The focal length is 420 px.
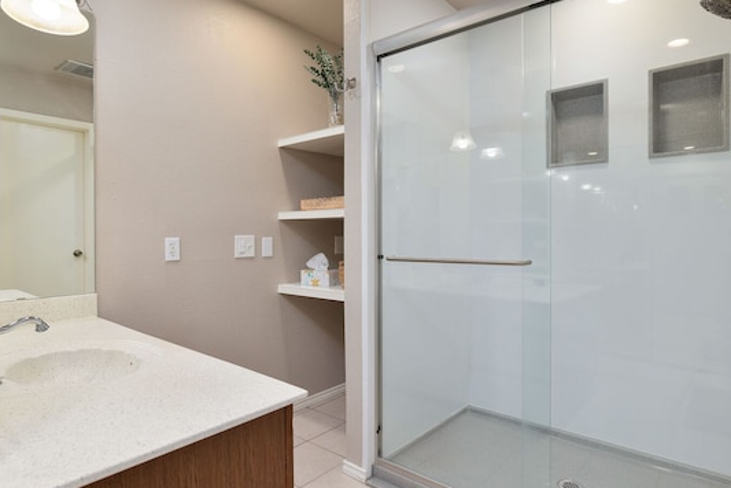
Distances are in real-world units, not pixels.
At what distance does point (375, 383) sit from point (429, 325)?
42cm

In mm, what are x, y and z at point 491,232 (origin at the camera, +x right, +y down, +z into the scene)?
(611, -56, 1987)

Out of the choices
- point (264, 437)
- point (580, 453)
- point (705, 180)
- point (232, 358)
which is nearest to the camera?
point (264, 437)

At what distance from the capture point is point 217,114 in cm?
227

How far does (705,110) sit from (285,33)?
2242mm

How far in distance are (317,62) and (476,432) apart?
2263 millimetres

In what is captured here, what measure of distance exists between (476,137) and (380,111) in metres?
0.50

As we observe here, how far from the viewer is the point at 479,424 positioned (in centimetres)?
220

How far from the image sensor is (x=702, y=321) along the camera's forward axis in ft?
5.83

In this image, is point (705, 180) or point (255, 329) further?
point (255, 329)

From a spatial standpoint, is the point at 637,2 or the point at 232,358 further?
the point at 232,358

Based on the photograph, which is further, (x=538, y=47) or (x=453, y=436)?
(x=453, y=436)

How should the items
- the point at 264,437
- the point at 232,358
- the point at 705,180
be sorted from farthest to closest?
1. the point at 232,358
2. the point at 705,180
3. the point at 264,437

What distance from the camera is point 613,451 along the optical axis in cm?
202

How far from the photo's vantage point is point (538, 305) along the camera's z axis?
1.80 meters

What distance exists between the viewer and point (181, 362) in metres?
1.23

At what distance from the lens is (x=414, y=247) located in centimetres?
206

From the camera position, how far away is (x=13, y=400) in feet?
3.28

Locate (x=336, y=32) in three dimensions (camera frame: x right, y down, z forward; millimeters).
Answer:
(-181, -1383, 2746)

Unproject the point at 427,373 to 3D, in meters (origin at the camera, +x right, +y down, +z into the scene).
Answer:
(0.33, 0.68, 2.20)

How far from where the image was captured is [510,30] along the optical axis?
1740mm

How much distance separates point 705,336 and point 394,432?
1.48 metres

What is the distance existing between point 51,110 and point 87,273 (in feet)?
2.19
